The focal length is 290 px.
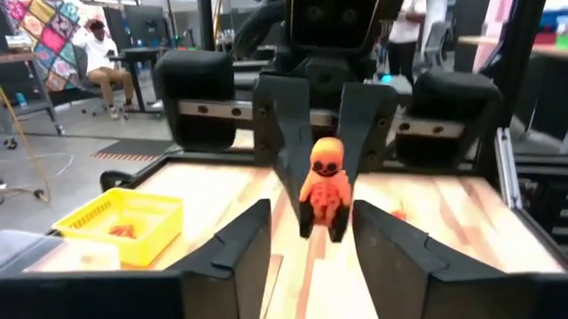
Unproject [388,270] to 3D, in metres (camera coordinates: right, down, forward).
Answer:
(0.027, 0.029, 0.077)

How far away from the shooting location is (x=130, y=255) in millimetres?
388

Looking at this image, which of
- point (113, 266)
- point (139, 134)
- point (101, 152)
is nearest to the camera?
point (113, 266)

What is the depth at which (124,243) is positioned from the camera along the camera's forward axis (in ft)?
1.23

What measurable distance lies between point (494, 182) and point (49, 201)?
2907 mm

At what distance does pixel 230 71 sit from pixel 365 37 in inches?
3.17

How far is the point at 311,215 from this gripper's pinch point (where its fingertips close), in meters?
0.004

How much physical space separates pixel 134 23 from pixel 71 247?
4.52m

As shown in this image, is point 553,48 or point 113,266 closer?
point 113,266

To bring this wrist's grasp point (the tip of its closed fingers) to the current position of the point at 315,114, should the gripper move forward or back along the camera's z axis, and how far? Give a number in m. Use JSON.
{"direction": "forward", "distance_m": 0.061}

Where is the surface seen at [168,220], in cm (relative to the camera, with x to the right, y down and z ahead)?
(-17.3, 8.5, 41.9)

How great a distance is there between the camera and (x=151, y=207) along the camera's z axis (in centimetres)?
48.1

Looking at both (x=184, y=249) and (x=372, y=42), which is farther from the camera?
(x=184, y=249)

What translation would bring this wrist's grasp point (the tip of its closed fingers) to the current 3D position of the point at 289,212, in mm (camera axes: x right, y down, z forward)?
(-4, 70, 400)

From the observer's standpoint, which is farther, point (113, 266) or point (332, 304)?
point (332, 304)

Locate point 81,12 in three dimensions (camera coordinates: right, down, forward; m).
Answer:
(-3.650, -2.659, 5.053)

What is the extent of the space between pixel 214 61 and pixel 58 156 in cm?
389.7

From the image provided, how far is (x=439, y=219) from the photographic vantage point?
473mm

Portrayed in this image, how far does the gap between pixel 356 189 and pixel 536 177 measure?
1.181 feet

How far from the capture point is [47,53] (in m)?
4.80

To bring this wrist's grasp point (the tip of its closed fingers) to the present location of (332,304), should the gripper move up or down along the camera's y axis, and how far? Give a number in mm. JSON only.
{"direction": "down", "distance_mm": 148}

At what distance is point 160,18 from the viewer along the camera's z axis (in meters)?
4.17

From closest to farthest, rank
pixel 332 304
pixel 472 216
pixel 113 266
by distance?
pixel 113 266, pixel 332 304, pixel 472 216

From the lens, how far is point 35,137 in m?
3.74

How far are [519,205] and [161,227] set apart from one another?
58.4 centimetres

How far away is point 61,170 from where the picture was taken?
2.82 metres

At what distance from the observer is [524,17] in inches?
18.23
